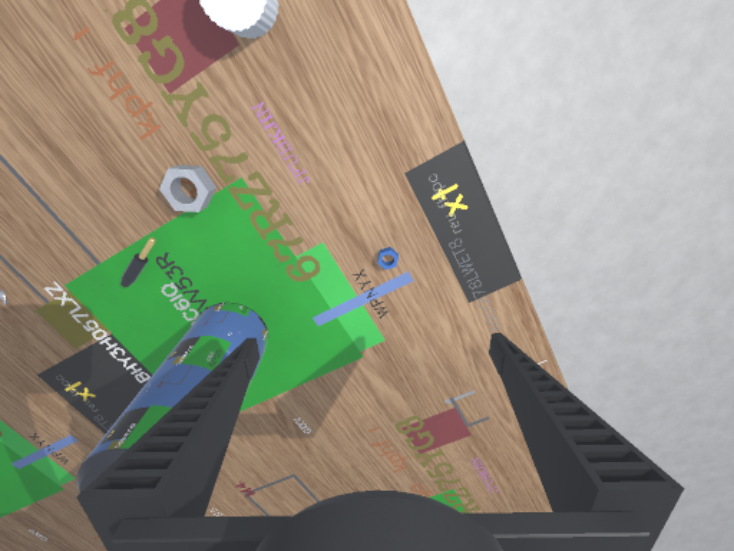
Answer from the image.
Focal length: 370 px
Question: The nut at (390,263) from the plug at (136,264), distance in inches?
Answer: 6.8 inches

Question: Where along the depth axis is the plug at (136,264), counting from the camera in inches?
Answer: 10.0 inches

Question: Compare the depth of the spot at pixel (453,102) and the spot at pixel (161,273); which is closer to the camera?
Answer: the spot at pixel (161,273)

Question: The nut at (390,263) and the spot at pixel (602,192): which is further from the camera?
Answer: the spot at pixel (602,192)

Question: What's the camera depth reading for the spot at pixel (469,109) in inches?
Answer: 41.8 inches

Question: What's the additional depth of the spot at pixel (511,81) compared with the spot at pixel (413,99) in inches?
Answer: 32.0 inches

